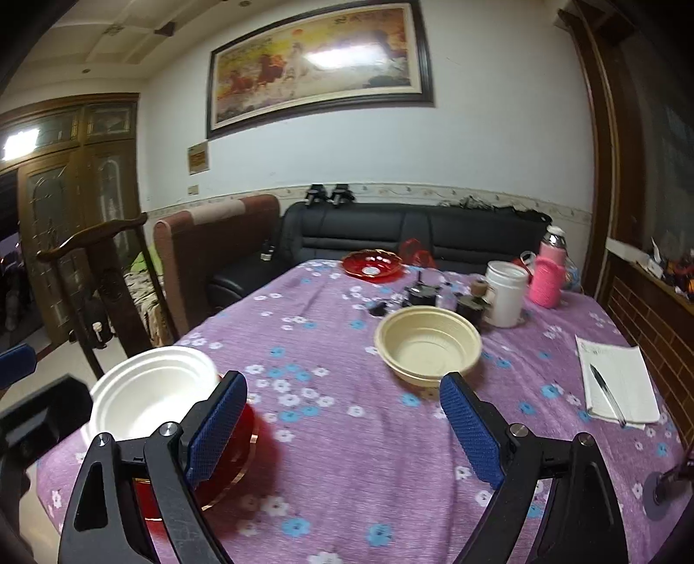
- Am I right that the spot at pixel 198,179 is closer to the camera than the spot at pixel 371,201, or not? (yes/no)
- no
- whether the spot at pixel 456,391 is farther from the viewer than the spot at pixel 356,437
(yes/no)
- no
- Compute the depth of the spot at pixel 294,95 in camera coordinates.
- ~1.53 metres
